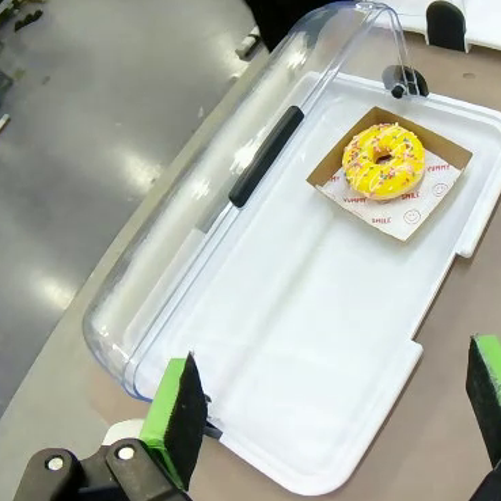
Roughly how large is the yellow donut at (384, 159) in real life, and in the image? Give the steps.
True size ≈ 9.1 cm
Edges: (345, 174), (422, 149)
Size in the image = sqrt((422 - 345)^2 + (174 - 149)^2) = 81 px
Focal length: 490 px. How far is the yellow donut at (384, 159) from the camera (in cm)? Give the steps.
Depth = focal length * true size / size in the image = 490 * 9.1 / 81 = 55.0 cm
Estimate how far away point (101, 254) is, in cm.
188.6
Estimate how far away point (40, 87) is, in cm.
273.9
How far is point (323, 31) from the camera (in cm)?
43.9
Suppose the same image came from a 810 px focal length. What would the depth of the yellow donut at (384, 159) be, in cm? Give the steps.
Depth = focal length * true size / size in the image = 810 * 9.1 / 81 = 91.0 cm
